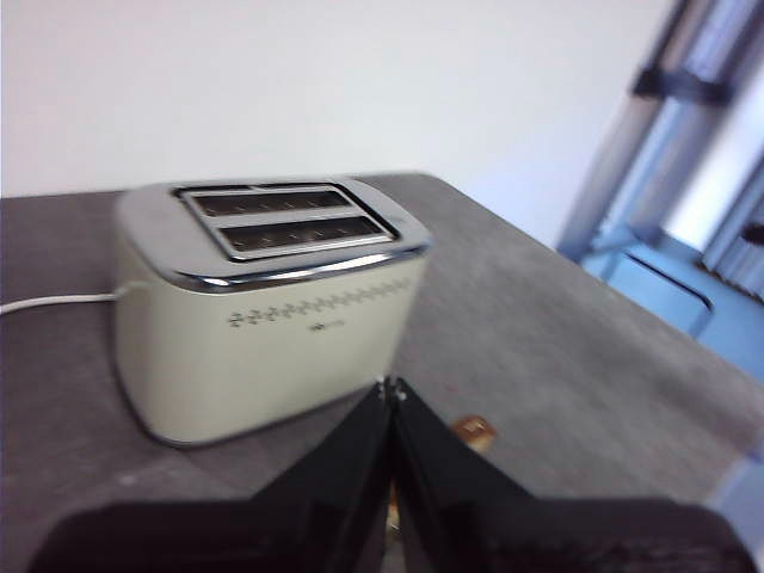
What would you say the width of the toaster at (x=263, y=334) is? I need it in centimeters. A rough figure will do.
25 cm.

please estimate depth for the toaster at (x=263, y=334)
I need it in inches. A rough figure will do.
16 in.

